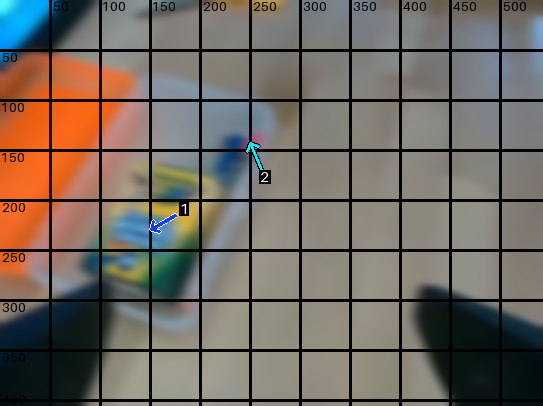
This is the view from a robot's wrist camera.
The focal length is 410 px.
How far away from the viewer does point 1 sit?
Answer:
30.5 cm
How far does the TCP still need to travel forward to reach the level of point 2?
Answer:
27.0 cm
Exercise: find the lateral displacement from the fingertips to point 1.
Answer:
left: 6.8 cm
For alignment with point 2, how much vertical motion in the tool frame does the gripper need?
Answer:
up: 0.6 cm
